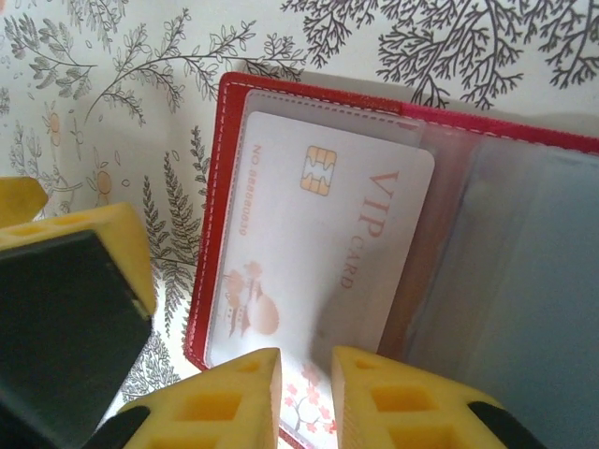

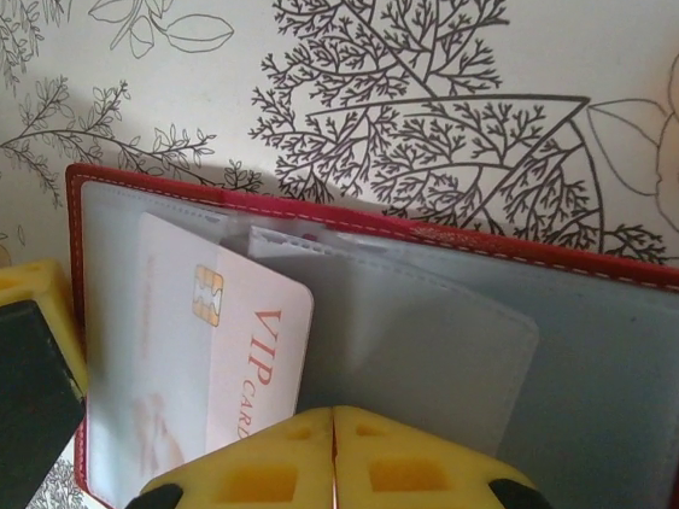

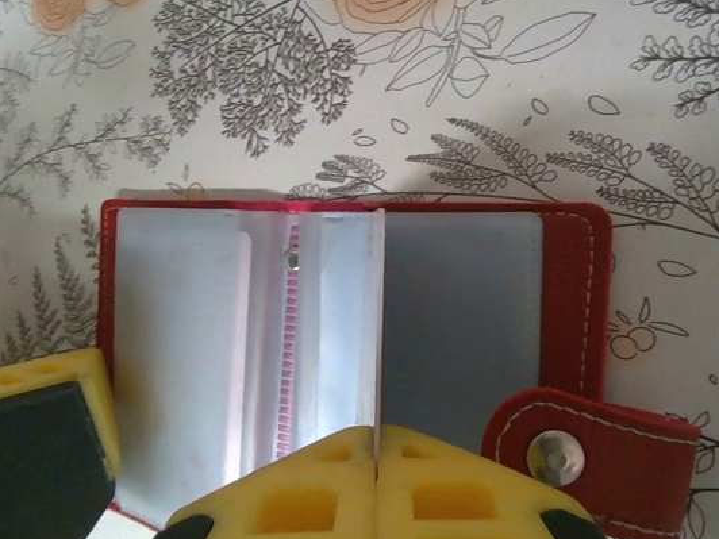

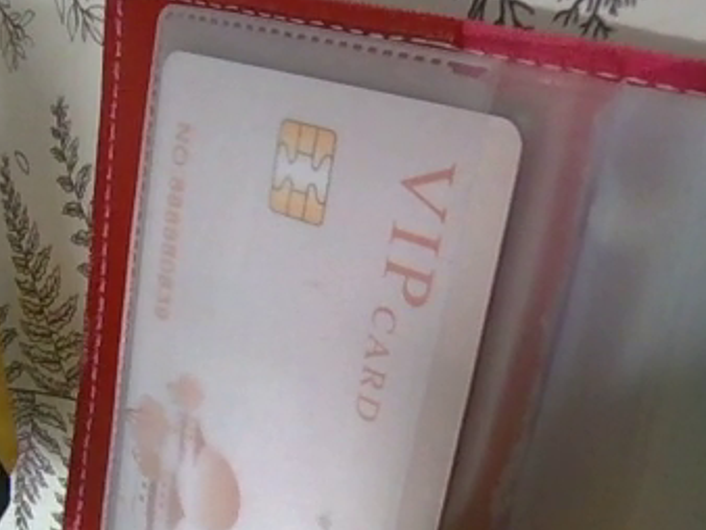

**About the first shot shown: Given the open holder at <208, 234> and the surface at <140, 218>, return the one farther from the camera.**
the surface at <140, 218>

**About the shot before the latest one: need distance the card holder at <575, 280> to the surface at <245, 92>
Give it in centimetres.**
10.9 cm

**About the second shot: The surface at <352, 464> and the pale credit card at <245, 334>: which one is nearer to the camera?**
the surface at <352, 464>

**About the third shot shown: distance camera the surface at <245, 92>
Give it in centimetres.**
15.8 cm

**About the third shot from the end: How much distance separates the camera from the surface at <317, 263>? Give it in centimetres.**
9.2 cm

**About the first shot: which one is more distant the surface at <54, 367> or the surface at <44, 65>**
the surface at <44, 65>

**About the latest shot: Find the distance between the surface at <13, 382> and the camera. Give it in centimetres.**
15.9 cm

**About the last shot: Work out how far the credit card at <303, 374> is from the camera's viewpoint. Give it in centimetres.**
11.1 cm

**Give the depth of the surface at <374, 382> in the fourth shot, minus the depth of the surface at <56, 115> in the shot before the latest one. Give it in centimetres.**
-10.0 cm

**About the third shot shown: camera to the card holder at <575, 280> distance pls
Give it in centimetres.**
10.7 cm

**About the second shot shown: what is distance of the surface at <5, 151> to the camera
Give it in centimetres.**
15.1 cm

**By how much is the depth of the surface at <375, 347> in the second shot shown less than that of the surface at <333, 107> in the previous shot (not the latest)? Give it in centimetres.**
5.3 cm

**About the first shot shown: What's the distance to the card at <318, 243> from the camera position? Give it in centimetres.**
10.2 cm

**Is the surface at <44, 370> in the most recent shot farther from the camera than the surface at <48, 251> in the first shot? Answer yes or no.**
yes

